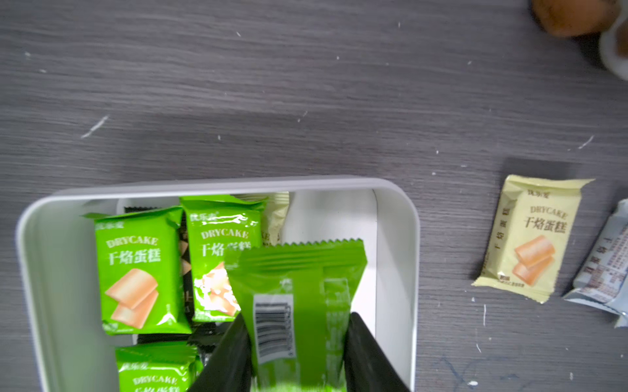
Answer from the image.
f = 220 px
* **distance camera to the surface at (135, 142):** 15.0 centimeters
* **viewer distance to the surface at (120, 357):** 13.1 centimeters
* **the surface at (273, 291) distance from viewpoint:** 7.0 centimeters
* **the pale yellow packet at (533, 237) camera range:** 14.6 centimeters
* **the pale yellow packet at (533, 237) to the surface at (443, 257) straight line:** 5.5 centimeters
